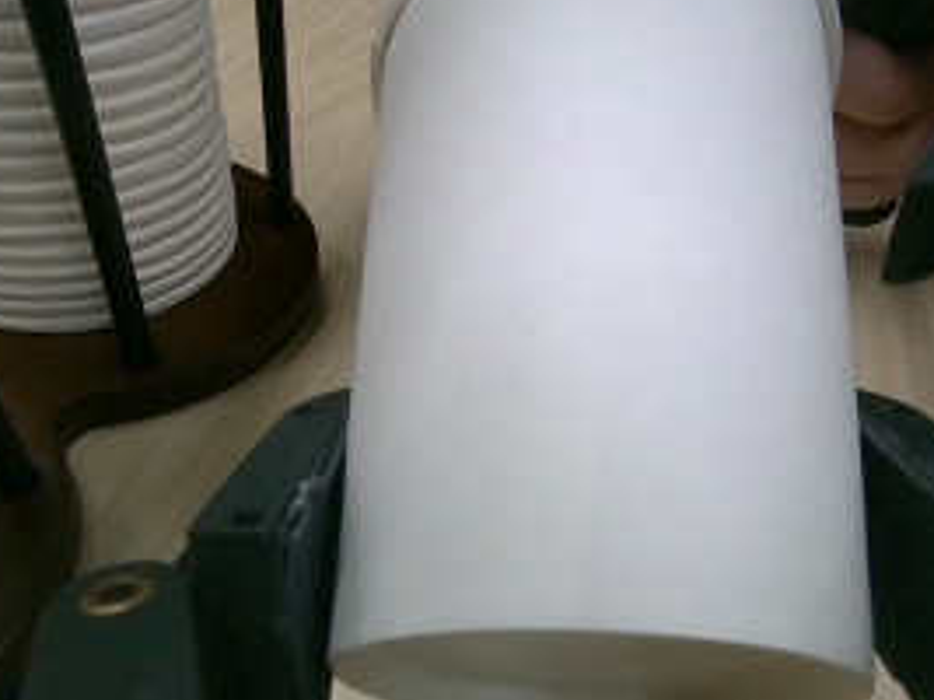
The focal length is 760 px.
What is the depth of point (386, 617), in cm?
6.4
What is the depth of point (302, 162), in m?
0.262
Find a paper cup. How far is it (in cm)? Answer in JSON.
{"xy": [599, 575], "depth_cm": 5.8}
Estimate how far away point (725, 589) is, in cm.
5.9
